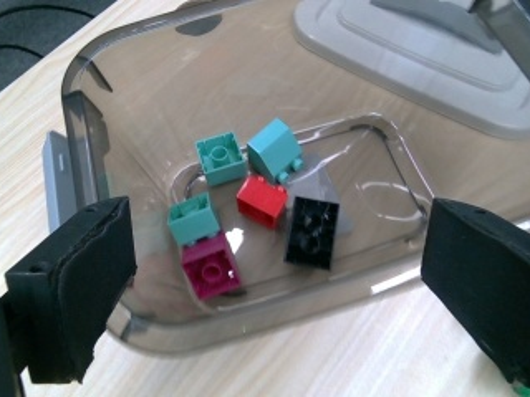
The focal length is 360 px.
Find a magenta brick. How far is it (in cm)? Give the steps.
Pixel: (209, 257)
Opposite edges: (199, 240), (221, 292)
Span in pixels = √((221 - 199)² + (292 - 240)²) = 56 px
True span ≈ 3.8 cm
Distance from the camera = focal length × true span / span in pixels = 360 × 3.8 / 56 = 24.4 cm
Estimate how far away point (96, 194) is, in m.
0.161
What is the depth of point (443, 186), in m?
0.283
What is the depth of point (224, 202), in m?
0.284
